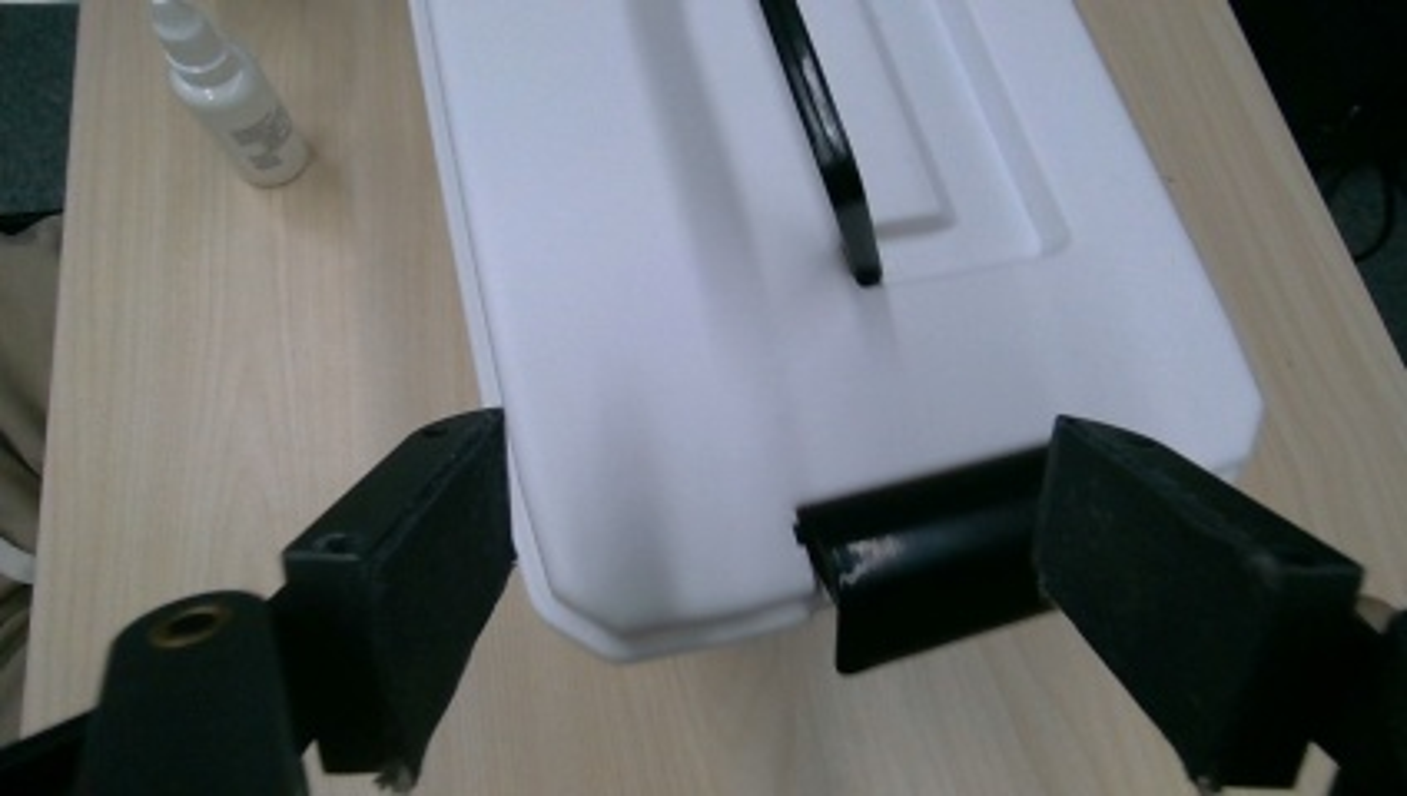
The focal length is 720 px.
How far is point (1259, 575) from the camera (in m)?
0.064
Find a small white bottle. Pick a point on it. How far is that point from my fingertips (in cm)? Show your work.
Where the fingertips would meet: at (759, 439), depth ≈ 11.2 cm
Small white bottle: at (220, 87), depth ≈ 26.2 cm
Forward = object depth − fingertip depth = 26.2 − 11.2 = 15.0 cm
Right of the fingertips ≈ -18.5 cm
Down from the fingertips ≈ -12.0 cm
Straight-line distance = √(forward² + right² + down²) = √(15.0² + (-18.5)² + (-12.0)²) = 26.7 cm
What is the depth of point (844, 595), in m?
0.141
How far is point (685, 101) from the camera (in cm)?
17.1
